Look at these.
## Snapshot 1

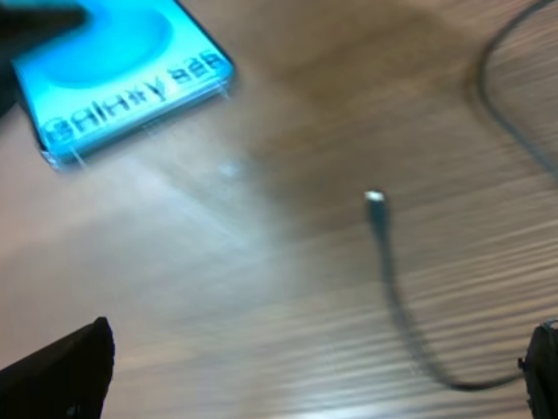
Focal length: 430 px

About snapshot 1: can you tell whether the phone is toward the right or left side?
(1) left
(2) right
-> (1)
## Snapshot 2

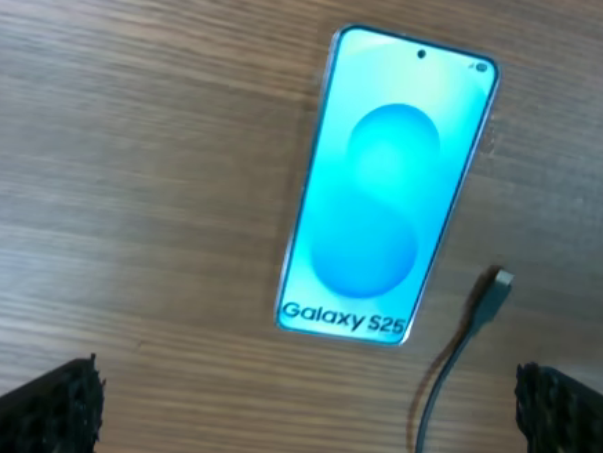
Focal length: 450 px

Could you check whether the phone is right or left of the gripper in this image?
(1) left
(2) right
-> (2)
